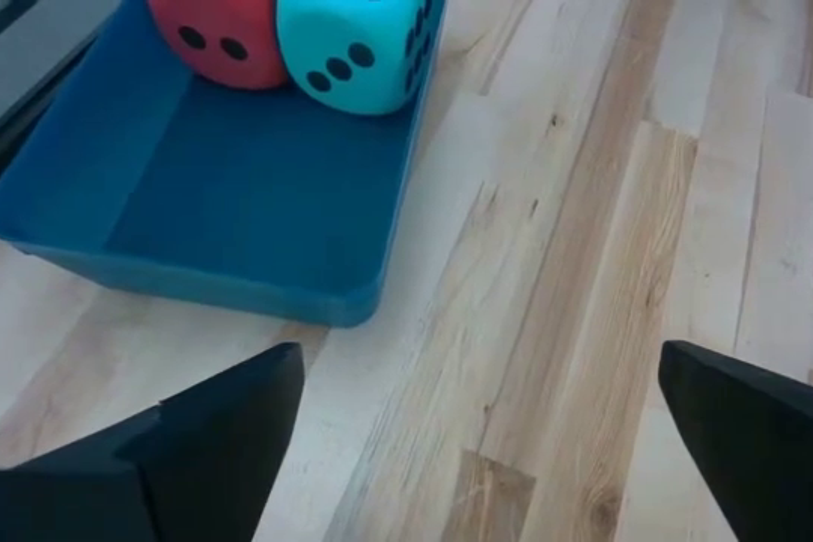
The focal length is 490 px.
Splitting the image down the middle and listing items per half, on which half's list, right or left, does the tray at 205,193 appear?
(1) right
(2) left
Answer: (2) left
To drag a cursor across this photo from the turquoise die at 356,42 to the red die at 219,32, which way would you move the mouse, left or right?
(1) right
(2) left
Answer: (2) left
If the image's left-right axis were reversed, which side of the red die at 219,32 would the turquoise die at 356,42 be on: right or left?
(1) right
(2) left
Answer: (2) left
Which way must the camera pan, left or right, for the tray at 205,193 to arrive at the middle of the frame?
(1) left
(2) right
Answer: (1) left
